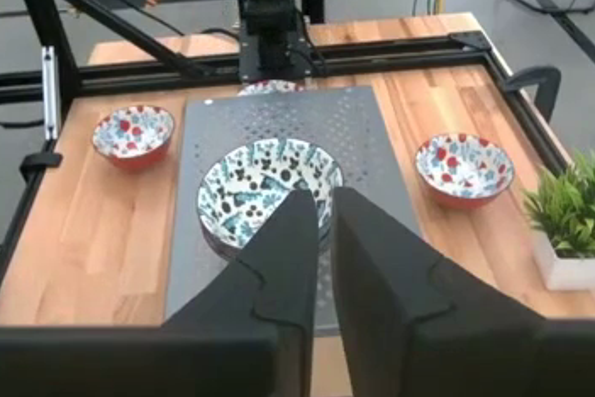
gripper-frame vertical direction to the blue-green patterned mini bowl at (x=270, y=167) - down
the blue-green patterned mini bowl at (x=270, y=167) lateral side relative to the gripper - left
